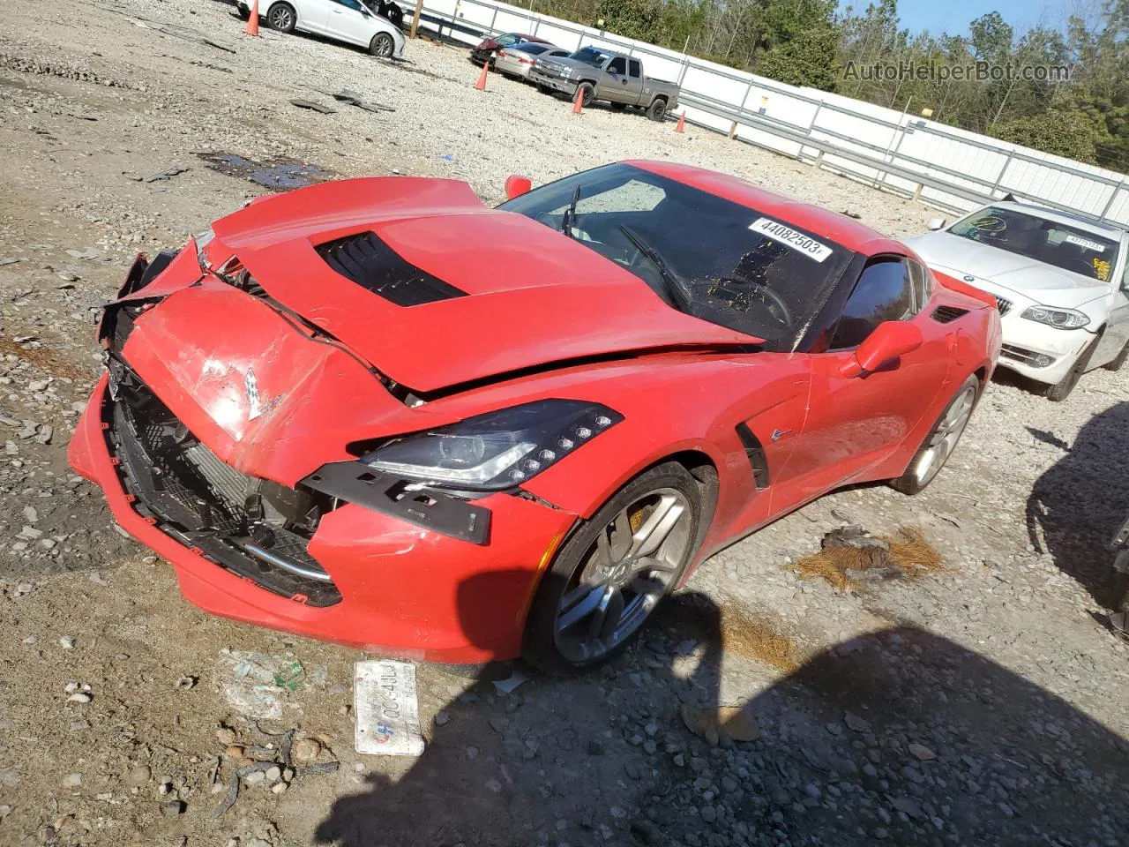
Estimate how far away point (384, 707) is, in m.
2.55
